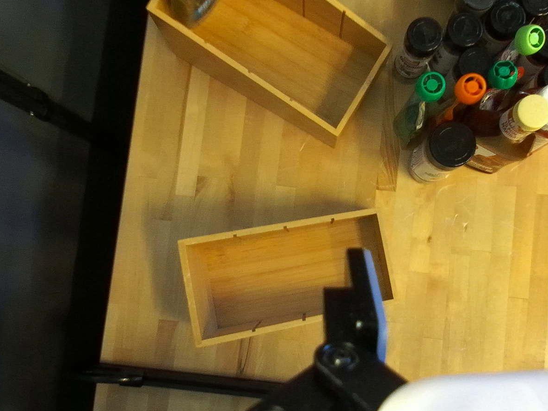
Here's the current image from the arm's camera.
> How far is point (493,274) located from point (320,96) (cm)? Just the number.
34.7
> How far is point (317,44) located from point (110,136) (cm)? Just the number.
45.4
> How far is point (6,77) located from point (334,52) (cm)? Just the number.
44.9
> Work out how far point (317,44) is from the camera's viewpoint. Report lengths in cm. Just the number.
70.3
